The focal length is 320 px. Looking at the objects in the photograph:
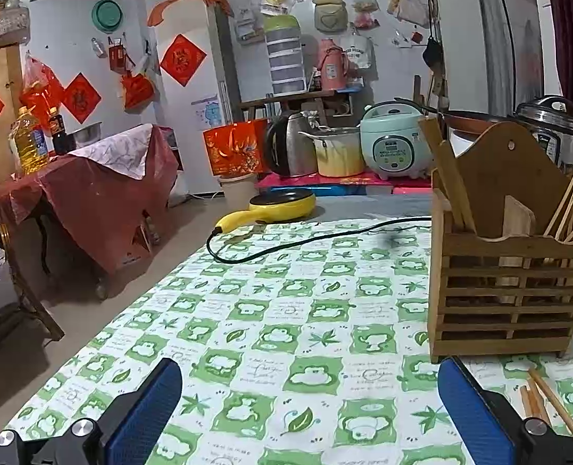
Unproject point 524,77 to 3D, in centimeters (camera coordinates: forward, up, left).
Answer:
(129.5, 95.3, -132.1)

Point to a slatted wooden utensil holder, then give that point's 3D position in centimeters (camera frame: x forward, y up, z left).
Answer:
(512,281), at (19.9, -3.3, -17.3)

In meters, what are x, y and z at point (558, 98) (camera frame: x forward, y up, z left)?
(0.654, 0.458, -0.820)

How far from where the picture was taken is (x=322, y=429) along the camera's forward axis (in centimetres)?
19.3

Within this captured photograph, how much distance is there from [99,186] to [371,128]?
4.071ft

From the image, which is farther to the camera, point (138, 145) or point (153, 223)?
point (153, 223)

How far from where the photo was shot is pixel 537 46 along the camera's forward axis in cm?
143.6

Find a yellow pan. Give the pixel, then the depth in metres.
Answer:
(284, 206), 0.673 metres

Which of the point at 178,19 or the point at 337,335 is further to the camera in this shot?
the point at 178,19

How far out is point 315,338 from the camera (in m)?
0.295

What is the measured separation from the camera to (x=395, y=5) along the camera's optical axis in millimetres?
1820

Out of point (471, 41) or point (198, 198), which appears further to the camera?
point (198, 198)

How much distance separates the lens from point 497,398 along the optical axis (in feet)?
0.224

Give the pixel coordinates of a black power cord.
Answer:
(309, 240)

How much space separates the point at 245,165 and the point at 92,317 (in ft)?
4.220

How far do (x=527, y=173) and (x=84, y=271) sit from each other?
7.384ft

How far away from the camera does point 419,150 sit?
0.817 metres

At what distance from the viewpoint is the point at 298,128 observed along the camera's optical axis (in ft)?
3.348

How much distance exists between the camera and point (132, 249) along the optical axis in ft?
5.797

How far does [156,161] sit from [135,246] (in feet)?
1.700
